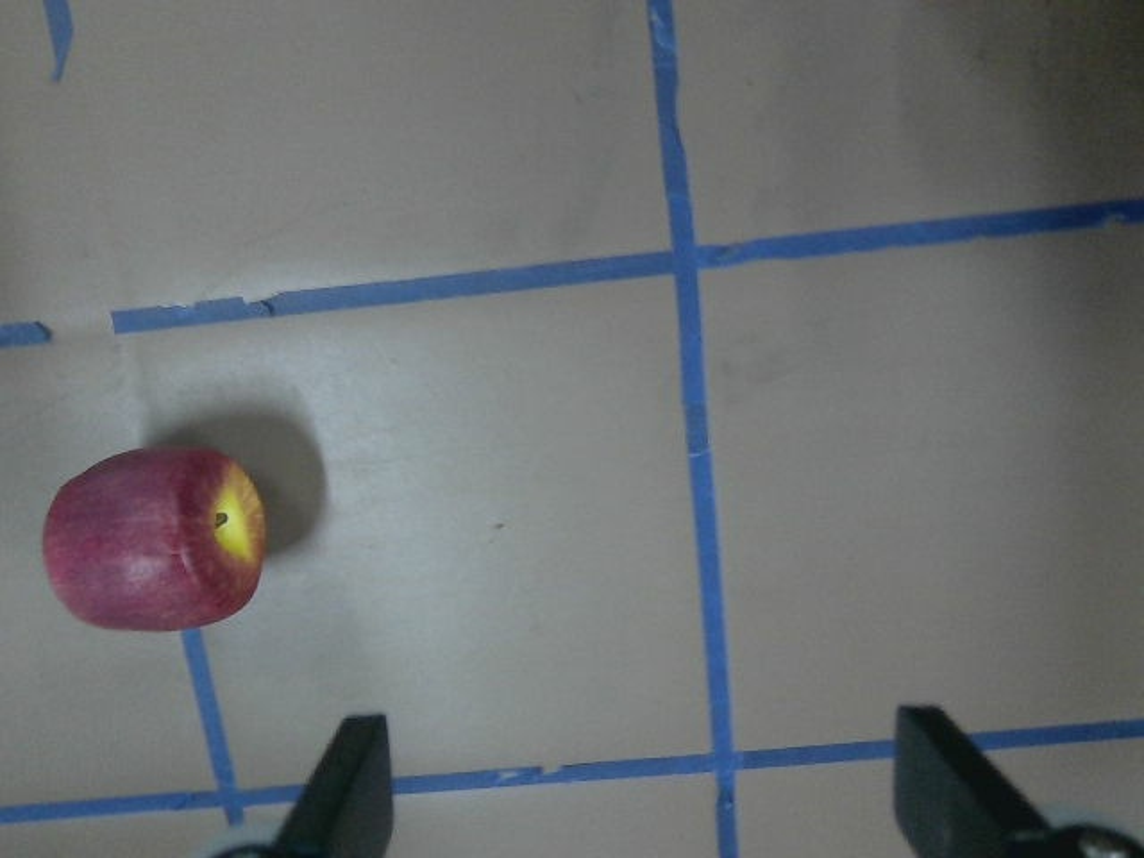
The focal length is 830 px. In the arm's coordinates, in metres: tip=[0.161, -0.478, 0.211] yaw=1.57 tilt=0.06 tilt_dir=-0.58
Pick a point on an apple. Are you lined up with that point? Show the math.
Apple: pixel (156, 531)
Going straight down, the gripper lands at: (618, 480)
Gap right in the picture ≈ -0.177 m
Gap up in the picture ≈ -0.003 m
Picture right, in the arm's axes = (cos(yaw), sin(yaw)) = (cos(1.57), sin(1.57)) = (0.001, 1.000)
Picture up, in the arm's axes = (-sin(yaw), cos(yaw)) = (-1.000, 0.001)
Move = gap right · picture right + gap up · picture up = -0.177 · (0.001, 1.000) + (-0.003) · (-1.000, 0.001) = (0.003, -0.177) m
Goal = tip + move = (0.161, -0.478) + (0.003, -0.177) = (0.164, -0.655) m
Length of the move = √(0.003² + (-0.177)²) = 0.177 m
Lined up (within 0.02 m)? 0.177 ≥ 0.02, so no
